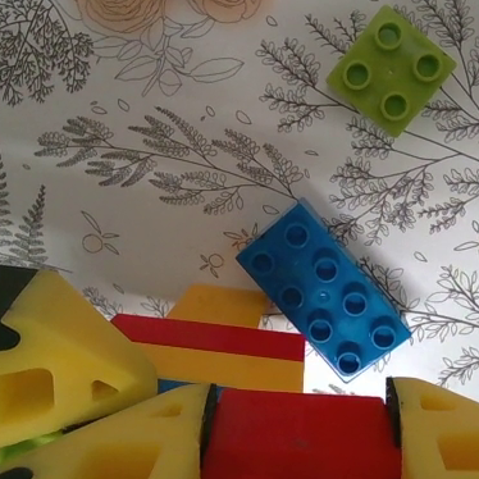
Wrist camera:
Taking horizontal pixel position as a number rising toward the right, does the blue brick at x=297, y=264 score higher than the small green brick at x=392, y=71?
Answer: no
If you crop this photo from the bottom edge upward, is the blue brick at x=297, y=264 the last of the two to be cut away, compared with the small green brick at x=392, y=71?
Answer: no
If you convert top-origin pixel y to y-up coordinates using y' = height - y, which has the larger y', the small green brick at x=392, y=71 or the blue brick at x=297, y=264?
Answer: the small green brick
In a mirror-image copy of this picture, where would the small green brick at x=392, y=71 be relative to the blue brick at x=297, y=264: right or left?
Answer: left
